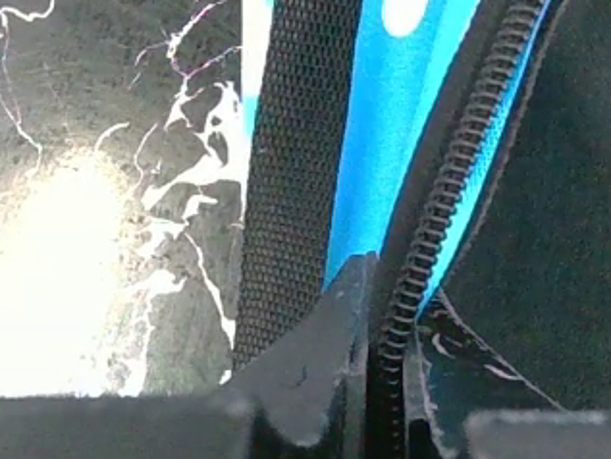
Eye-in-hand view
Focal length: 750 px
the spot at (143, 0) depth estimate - 29.8 cm
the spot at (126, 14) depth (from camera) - 29.8 cm
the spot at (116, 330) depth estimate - 31.0 cm
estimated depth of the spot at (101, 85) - 30.0 cm
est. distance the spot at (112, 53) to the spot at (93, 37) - 0.9 cm
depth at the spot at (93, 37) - 29.8 cm
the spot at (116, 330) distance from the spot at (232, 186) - 7.2 cm
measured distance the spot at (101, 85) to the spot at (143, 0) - 3.7 cm
